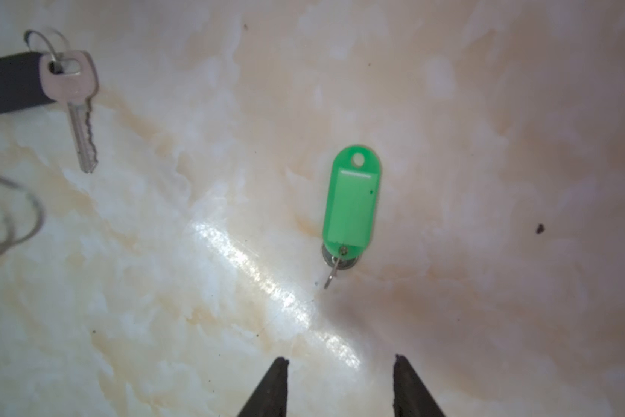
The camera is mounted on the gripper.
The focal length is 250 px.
To fit around the green tag, the fingers should spread 0.022 m.
The z-distance from the camera to the green tag is 0.116 m.
The black-tagged key lies at roughly 0.124 m from the camera.
